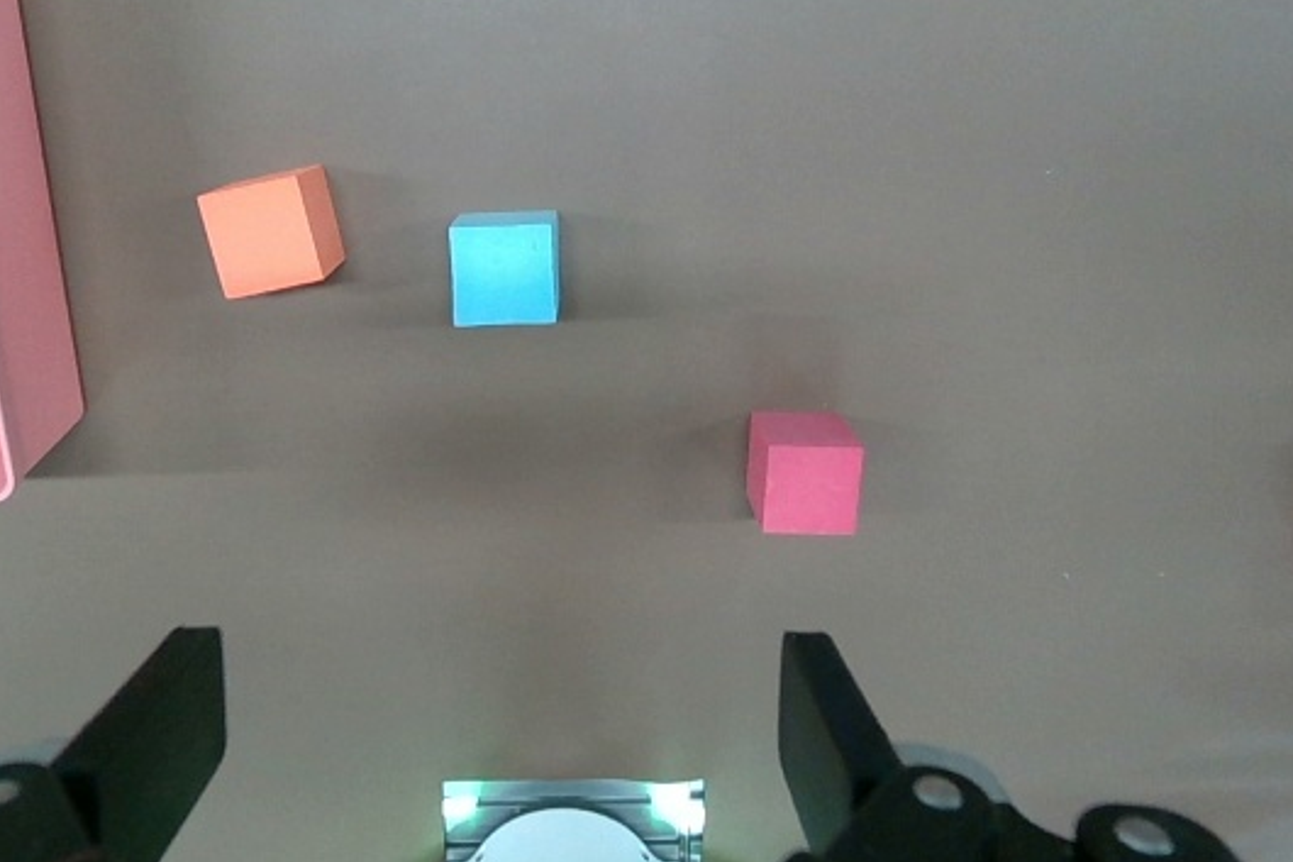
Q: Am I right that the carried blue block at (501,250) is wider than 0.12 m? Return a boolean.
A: False
